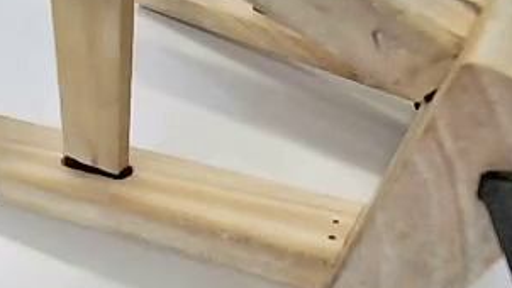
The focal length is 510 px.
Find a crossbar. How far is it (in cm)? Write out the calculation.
Position in the image: (94, 29)
Edges: (55, 36), (133, 36)
Size in the image = 133 - 55 = 78 px
Physical size ≈ 2.9 cm
Distance = focal length × physical size / size in the image = 510 × 2.9 / 78 = 19.0 cm
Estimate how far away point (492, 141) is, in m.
0.093
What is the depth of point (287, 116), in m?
0.299
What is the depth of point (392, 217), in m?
0.115
